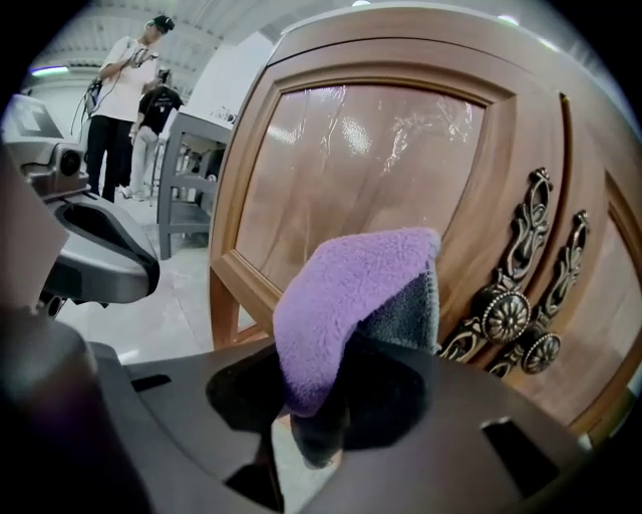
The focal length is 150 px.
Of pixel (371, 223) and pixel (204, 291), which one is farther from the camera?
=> pixel (204, 291)
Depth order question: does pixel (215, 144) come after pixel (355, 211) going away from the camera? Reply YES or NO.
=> YES
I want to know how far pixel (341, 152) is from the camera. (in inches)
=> 3.4
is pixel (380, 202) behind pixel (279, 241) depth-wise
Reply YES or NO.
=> NO
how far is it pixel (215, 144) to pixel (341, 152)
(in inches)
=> 41.8
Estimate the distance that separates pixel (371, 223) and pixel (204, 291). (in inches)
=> 31.9
